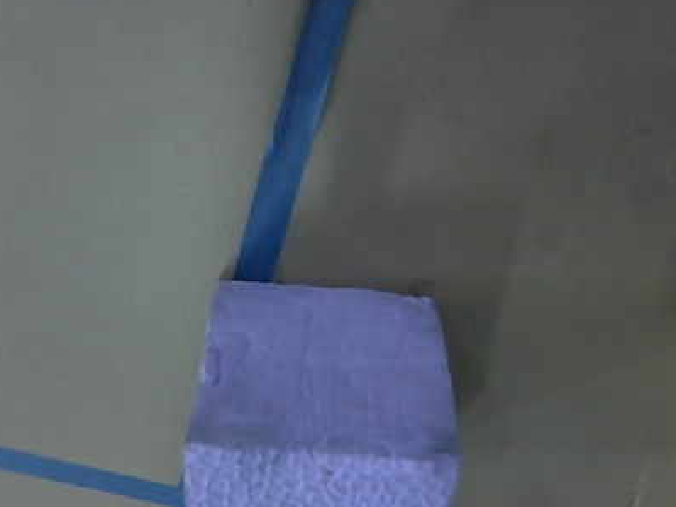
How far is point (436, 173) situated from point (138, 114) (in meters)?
0.073

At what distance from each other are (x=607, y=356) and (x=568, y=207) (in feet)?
0.166

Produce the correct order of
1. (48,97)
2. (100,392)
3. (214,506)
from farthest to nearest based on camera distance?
(100,392)
(48,97)
(214,506)

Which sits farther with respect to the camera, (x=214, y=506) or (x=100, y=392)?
(x=100, y=392)

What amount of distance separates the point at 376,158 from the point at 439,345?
4.8 cm

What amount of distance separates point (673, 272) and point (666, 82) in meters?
0.053

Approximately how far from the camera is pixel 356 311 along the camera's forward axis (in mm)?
202

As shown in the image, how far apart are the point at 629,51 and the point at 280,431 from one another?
0.376ft

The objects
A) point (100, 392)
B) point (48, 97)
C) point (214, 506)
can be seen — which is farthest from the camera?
point (100, 392)

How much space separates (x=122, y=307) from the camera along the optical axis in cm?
21.8

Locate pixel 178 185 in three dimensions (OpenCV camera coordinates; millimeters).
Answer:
(-40, -17, 199)

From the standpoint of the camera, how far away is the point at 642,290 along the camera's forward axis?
20.9 centimetres

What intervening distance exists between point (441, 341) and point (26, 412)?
130 mm

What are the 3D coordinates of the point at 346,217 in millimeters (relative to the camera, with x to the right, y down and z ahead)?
(2, -9, 201)

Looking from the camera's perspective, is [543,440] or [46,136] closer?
[46,136]

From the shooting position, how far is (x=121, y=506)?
25.7cm

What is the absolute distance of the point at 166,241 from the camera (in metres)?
0.207

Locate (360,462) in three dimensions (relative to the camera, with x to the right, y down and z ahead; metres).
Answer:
(0.004, 0.042, 0.157)

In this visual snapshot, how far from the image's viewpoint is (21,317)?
0.724 feet

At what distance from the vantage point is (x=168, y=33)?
18.0cm

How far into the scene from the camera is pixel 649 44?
0.176m

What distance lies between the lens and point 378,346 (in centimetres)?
18.9

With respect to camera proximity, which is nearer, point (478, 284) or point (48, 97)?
point (48, 97)
